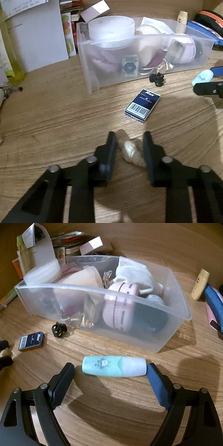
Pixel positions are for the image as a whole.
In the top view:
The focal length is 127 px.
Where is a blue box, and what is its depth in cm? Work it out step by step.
Position in the image: (142, 105)
Edges: (134, 99), (152, 110)
Span in the image = √((152 - 134)² + (110 - 99)²) = 21 px
Physical span ≈ 2.7 cm
Distance = focal length · physical span / span in the image = 127 · 2.7 / 21 = 16.3 cm
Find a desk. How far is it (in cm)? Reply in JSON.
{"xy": [68, 118], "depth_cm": 14.5}
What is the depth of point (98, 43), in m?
0.128
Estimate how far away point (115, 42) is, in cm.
13.5
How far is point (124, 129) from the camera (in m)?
0.139
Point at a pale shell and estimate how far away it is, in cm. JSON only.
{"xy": [132, 152], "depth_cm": 10.9}
